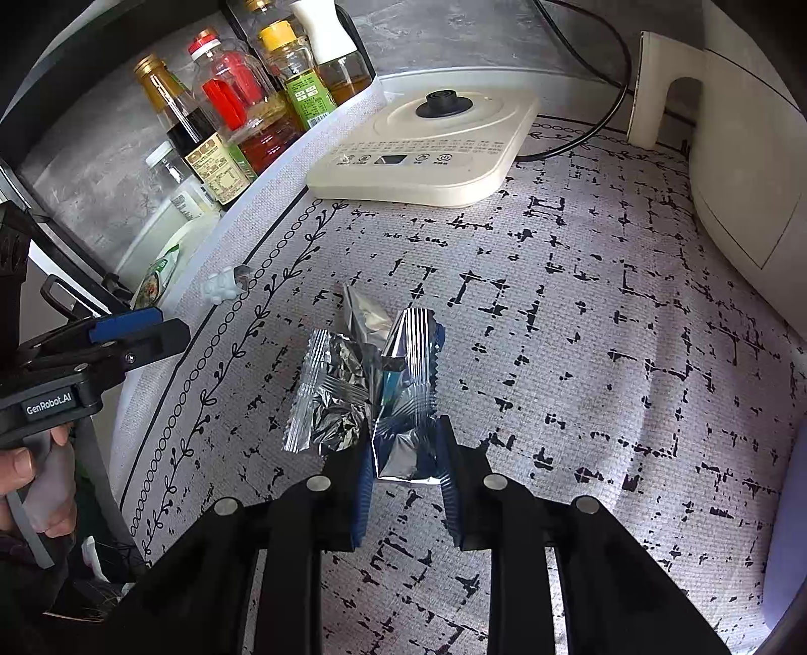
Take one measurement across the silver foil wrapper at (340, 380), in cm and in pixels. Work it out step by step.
Actual size ≈ 5.1 cm
Opposite edges: (322, 448), (351, 340)
Size in the image = √((351 − 322)² + (448 − 340)²) = 112 px
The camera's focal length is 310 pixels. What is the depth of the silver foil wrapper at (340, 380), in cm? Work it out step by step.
Depth = focal length × actual size ÷ size in the image = 310 × 5.1 ÷ 112 = 14.1 cm
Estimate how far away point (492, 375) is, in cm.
13.9
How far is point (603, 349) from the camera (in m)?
0.13
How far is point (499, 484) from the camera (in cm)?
7.7
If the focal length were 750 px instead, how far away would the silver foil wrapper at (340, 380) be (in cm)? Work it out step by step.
Depth = focal length × actual size ÷ size in the image = 750 × 5.1 ÷ 112 = 34.2 cm
